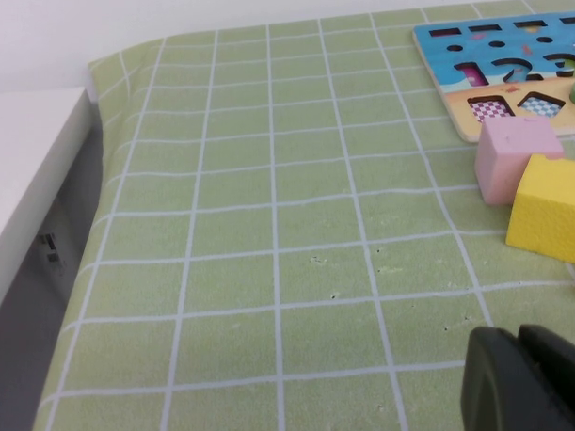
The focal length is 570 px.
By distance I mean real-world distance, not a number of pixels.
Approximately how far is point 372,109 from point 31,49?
37.3cm

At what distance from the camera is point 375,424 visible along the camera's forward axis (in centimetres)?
23.5

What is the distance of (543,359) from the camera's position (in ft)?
0.32

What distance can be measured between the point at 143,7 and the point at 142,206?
29.1 cm

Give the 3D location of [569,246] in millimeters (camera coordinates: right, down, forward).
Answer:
(141, 15, 288)

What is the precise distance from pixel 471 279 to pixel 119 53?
17.45 inches

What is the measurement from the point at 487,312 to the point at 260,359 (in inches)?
4.36

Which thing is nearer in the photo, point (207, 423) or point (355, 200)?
point (207, 423)

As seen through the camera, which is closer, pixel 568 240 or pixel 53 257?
pixel 568 240

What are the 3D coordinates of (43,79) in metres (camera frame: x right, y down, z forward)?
(-0.257, -0.144, 0.614)

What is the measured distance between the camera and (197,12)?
0.58m

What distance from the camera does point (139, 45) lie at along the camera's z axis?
0.58 meters

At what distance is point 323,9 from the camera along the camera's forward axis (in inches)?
22.80

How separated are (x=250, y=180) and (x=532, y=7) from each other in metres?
0.35

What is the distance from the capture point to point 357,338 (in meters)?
0.27

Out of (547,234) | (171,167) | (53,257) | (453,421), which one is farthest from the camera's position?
(53,257)

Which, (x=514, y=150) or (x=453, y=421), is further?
(x=514, y=150)

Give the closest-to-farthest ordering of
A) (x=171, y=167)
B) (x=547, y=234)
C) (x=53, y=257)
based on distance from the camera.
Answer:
(x=547, y=234)
(x=171, y=167)
(x=53, y=257)

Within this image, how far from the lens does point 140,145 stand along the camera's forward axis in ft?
1.38

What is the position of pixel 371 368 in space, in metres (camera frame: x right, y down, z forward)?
(0.037, 0.069, 0.256)

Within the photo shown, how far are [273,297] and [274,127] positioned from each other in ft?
0.56

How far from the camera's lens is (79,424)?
0.25m

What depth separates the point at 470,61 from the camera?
0.47m
